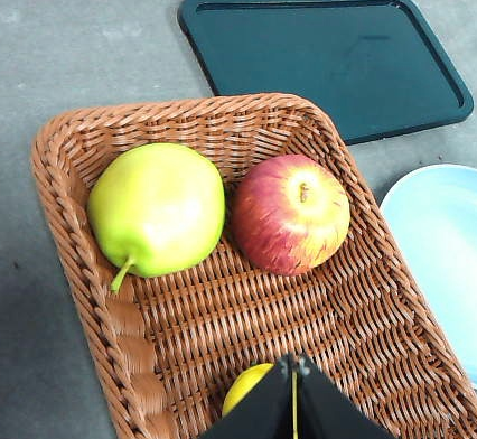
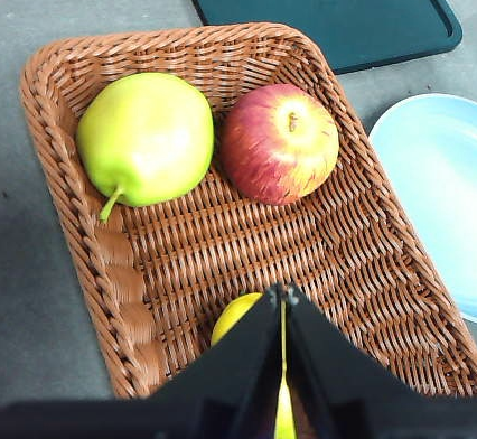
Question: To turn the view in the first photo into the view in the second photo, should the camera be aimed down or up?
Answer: down

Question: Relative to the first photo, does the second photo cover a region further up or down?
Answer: down

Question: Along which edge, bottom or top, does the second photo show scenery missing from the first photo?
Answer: bottom

